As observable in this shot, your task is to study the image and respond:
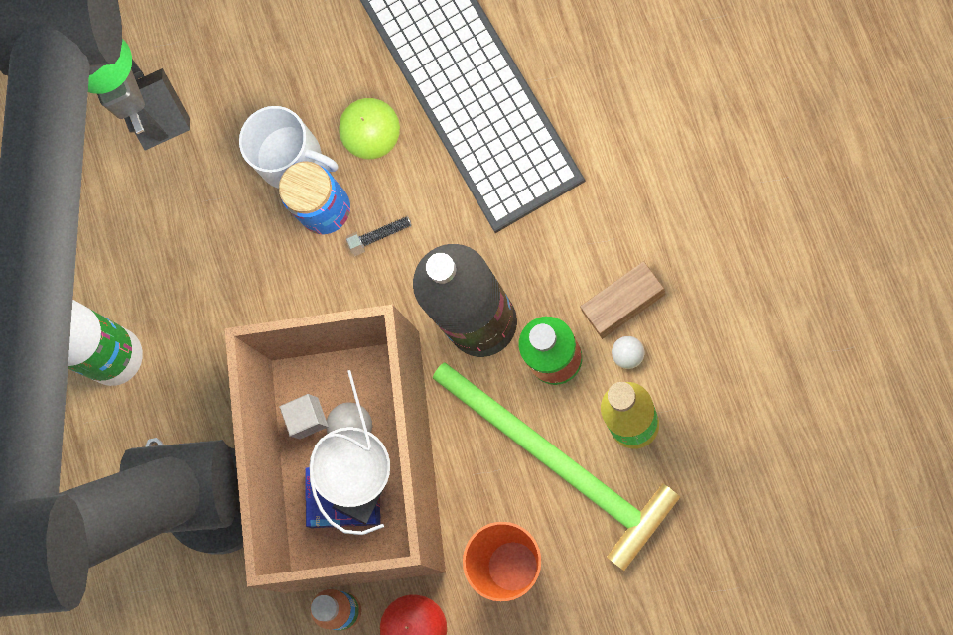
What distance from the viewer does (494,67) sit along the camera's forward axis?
7.408ft

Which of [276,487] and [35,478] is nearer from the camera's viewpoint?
[35,478]

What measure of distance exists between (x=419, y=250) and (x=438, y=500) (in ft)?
1.034

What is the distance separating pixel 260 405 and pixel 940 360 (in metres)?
0.813

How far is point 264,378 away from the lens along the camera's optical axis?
219.2cm

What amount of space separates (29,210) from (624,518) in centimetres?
81.9

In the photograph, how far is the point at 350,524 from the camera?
2159mm

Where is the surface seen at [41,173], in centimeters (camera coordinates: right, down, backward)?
(-41.0, -13.6, -168.2)

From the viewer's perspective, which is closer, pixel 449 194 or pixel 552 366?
pixel 552 366

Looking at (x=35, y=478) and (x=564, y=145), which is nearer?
(x=35, y=478)

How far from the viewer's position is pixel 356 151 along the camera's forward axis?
2.229 meters

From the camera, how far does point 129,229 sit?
230.7cm

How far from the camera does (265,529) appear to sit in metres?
2.093

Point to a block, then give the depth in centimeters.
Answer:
(622, 300), 215.4 centimeters

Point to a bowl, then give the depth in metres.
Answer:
(350, 468), 2.123 metres

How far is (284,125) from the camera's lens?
2.290 metres

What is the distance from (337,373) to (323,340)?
0.255ft

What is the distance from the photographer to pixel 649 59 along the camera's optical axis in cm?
224.8

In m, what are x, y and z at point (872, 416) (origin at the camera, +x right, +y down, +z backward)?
(0.469, 0.117, -2.121)
